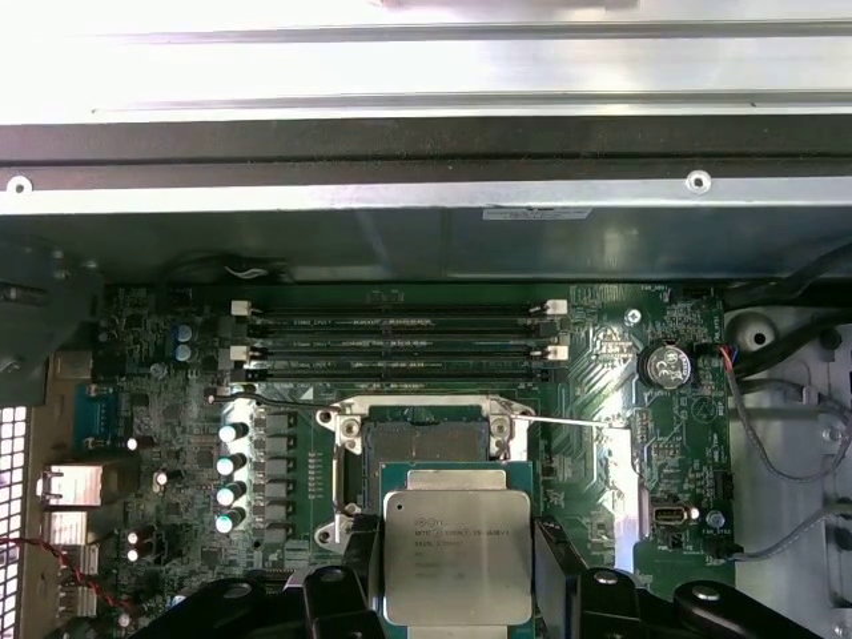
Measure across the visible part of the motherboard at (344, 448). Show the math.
True span ≈ 28.2 cm
Edges: (134, 460), (727, 427)
Span in pixels = √((727 - 134)² + (460 - 427)²) = 594 px
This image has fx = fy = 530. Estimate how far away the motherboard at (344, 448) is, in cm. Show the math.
Depth = focal length × true span / span in pixels = 530 × 28.2 / 594 = 25.2 cm
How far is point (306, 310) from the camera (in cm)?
25.3
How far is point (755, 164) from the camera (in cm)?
10.4
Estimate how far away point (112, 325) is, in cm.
25.5
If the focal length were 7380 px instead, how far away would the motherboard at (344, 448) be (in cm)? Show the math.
Depth = focal length × true span / span in pixels = 7380 × 28.2 / 594 = 350.4 cm
